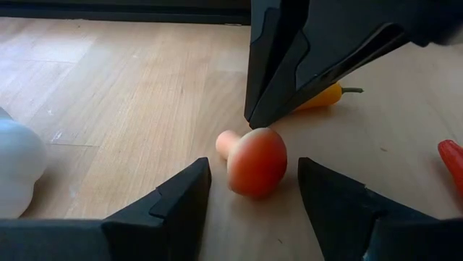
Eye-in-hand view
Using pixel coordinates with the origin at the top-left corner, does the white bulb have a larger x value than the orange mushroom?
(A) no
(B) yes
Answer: A
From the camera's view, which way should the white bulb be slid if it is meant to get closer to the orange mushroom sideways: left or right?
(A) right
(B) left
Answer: A
